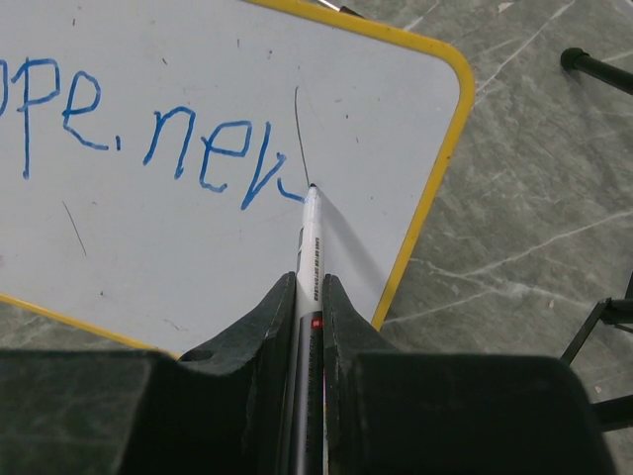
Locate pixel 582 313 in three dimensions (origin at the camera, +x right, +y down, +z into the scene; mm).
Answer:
(226, 68, 337)

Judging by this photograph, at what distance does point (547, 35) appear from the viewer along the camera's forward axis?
39.5 cm

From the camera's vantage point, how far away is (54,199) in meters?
0.21

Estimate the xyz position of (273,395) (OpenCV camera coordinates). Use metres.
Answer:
(-0.011, 0.035, 0.086)

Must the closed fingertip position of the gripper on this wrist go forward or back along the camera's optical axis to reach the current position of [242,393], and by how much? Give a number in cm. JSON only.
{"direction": "back", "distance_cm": 9.4}

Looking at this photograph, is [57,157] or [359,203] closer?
[359,203]

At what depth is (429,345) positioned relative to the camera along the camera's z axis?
0.34 m

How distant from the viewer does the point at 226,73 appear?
173 millimetres

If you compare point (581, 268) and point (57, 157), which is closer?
point (57, 157)

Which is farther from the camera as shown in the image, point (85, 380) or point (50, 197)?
point (50, 197)

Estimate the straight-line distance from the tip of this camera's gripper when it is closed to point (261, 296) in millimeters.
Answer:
65

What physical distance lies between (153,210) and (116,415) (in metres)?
0.19

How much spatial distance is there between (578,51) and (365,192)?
336 mm

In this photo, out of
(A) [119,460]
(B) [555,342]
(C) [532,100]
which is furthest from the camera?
(C) [532,100]

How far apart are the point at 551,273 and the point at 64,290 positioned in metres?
0.38

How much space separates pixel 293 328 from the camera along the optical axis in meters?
0.12

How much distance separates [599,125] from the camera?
0.37 metres

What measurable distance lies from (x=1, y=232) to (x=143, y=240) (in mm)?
92

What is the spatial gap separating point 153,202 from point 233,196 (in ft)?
0.15

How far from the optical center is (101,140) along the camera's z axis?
0.20 metres

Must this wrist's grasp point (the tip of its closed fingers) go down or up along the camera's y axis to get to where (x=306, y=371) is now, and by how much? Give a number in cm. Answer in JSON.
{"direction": "down", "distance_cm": 1.8}

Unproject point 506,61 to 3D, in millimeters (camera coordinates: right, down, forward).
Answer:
(185, -176, 390)

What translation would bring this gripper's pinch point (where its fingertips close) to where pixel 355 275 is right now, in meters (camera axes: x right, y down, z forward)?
(0.021, 0.001, 0.044)

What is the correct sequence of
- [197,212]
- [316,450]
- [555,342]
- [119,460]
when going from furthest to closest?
[555,342], [197,212], [316,450], [119,460]

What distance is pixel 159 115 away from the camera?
185mm

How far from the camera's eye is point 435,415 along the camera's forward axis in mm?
31

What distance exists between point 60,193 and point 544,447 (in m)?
0.25
